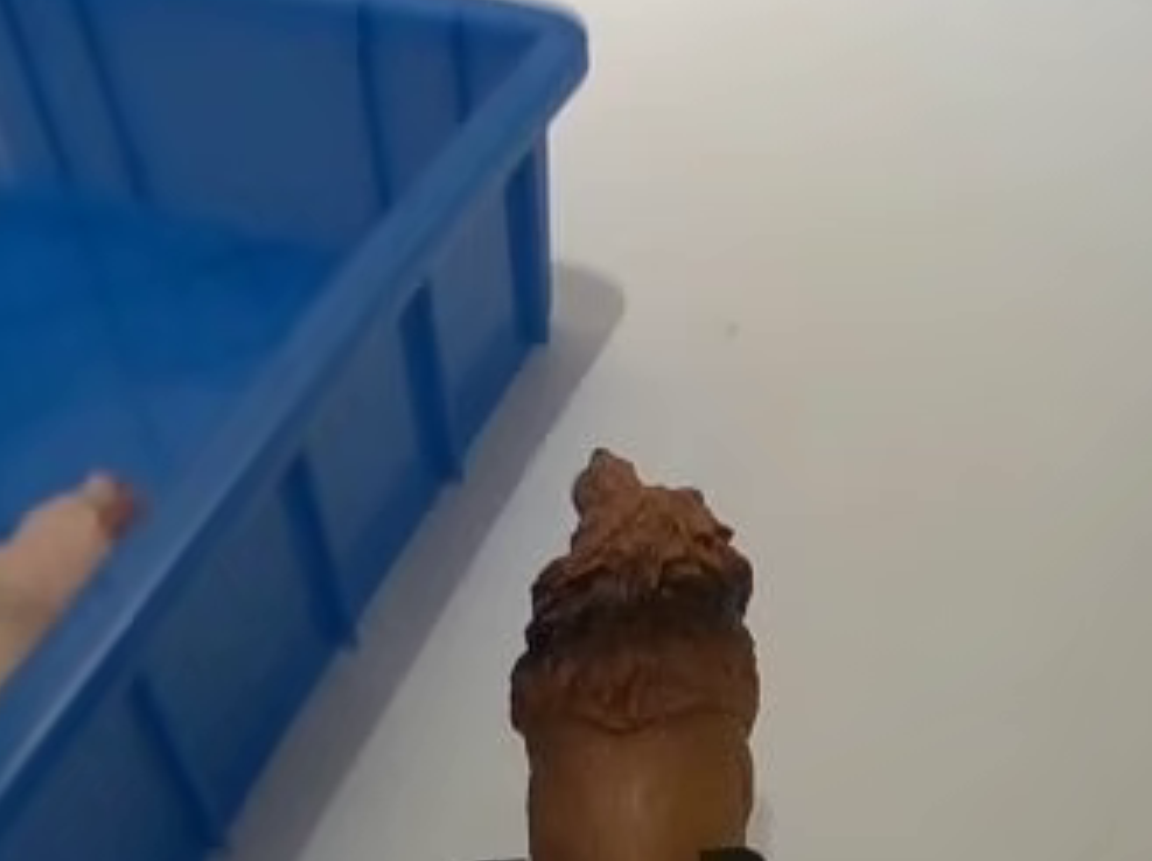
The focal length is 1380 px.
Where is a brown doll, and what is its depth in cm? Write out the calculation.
Pixel: (632, 705)
Opposite edges: (526, 815), (751, 815)
Size in the image = 751 - 526 = 225 px
Actual size ≈ 2.8 cm
Depth = focal length × actual size / size in the image = 1380 × 2.8 / 225 = 17.2 cm
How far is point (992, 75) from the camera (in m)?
0.40
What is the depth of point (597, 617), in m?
0.18
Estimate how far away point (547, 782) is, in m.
0.17
